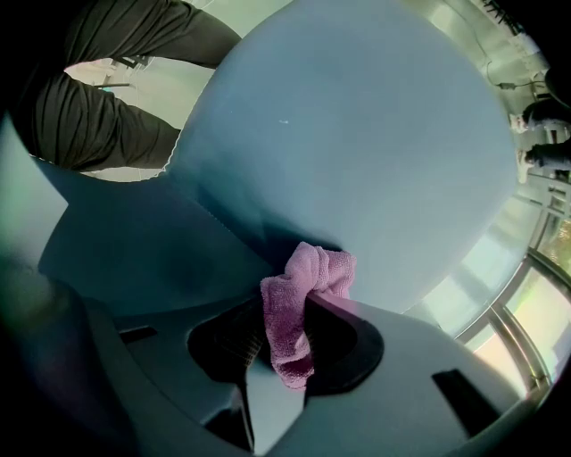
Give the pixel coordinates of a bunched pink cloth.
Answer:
(312, 268)

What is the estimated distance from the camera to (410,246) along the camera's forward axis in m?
0.103
